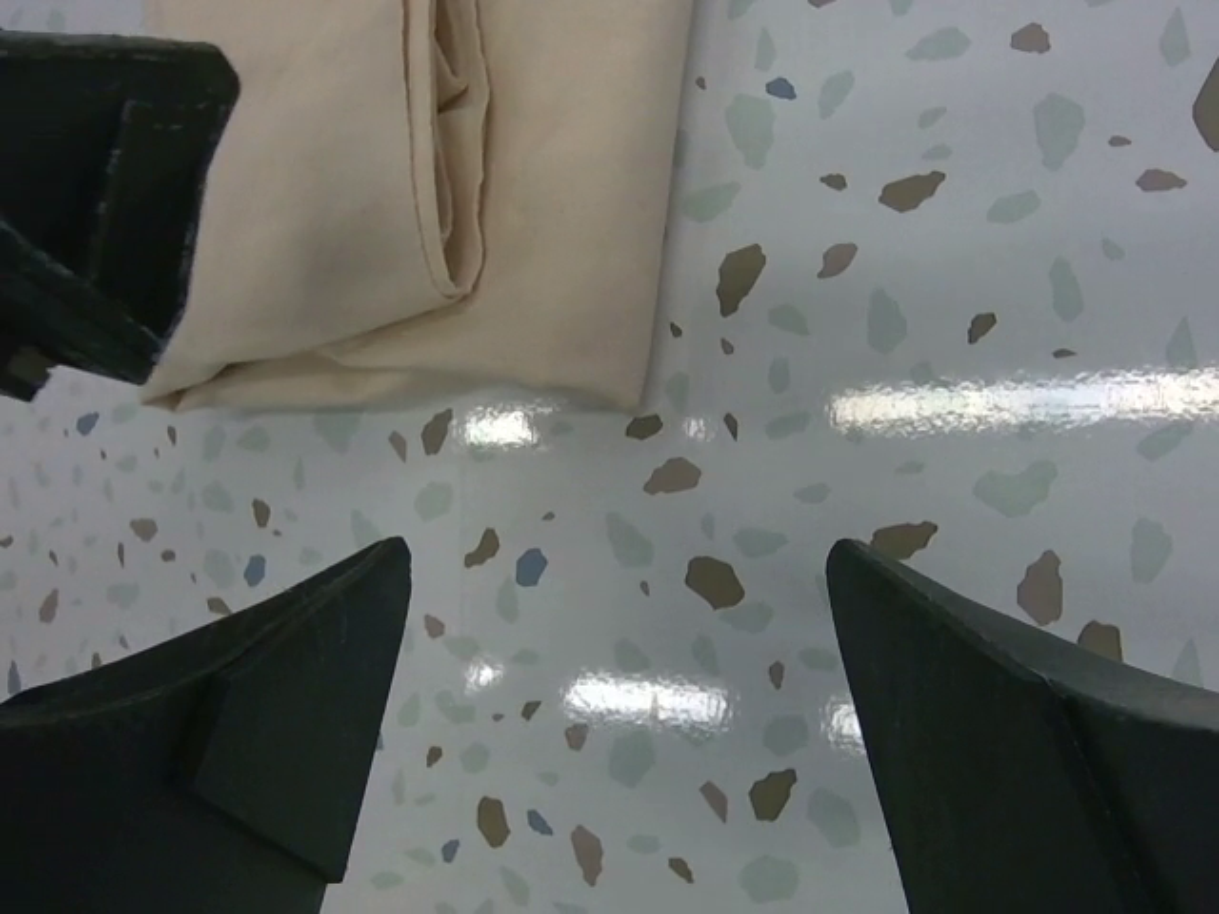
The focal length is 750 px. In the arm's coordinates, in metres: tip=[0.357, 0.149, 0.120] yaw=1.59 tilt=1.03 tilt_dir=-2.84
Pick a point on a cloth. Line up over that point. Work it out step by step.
Cloth: pixel (339, 294)
Where the gripper would land: (757, 549)
Offset right in the picture ≈ -0.126 m
Offset up in the picture ≈ 0.085 m
Picture right, in the arm's axes = (cos(yaw), sin(yaw)) = (cos(1.59), sin(1.59)) = (-0.019, 1.000)
Picture up, in the arm's axes = (-sin(yaw), cos(yaw)) = (-1.000, -0.019)
Move = offset right × picture right + offset up × picture up = -0.126 × (-0.019, 1.000) + 0.085 × (-1.000, -0.019) = (-0.083, -0.128) m
Goal = tip + move = (0.357, 0.149) + (-0.083, -0.128) = (0.274, 0.021) m
Length of the move = √((-0.083)² + (-0.128)²) = 0.153 m
Lined up already (within 0.02 m)? 0.153 ≥ 0.02, so no
